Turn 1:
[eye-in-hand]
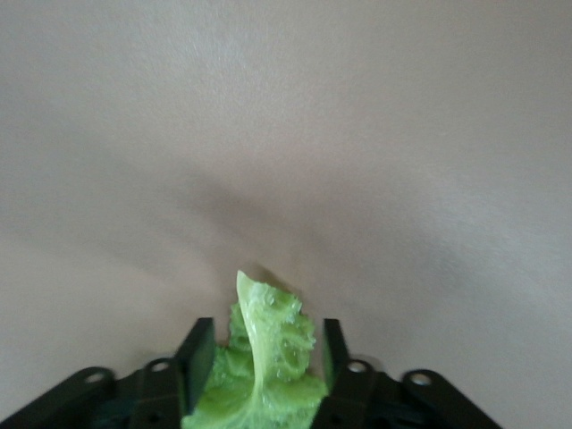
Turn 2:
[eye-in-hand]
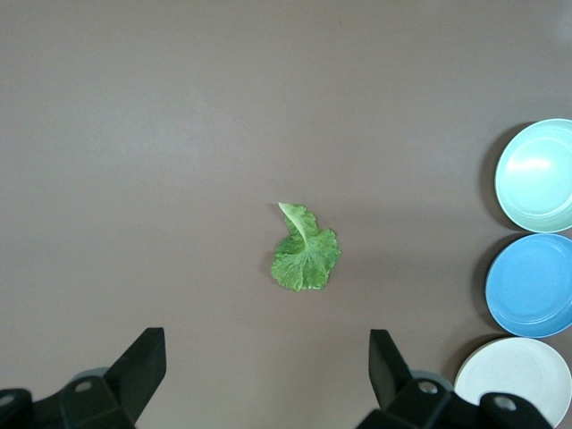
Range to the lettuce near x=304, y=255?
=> 61.1 cm
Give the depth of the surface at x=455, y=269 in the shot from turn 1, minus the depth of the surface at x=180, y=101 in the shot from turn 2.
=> -38.0 cm
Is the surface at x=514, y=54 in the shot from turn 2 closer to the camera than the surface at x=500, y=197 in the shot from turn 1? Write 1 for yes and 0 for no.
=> 0
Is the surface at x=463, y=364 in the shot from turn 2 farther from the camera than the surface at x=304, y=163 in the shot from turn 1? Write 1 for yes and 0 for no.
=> 1
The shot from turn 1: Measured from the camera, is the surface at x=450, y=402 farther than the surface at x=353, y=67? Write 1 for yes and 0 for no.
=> 0
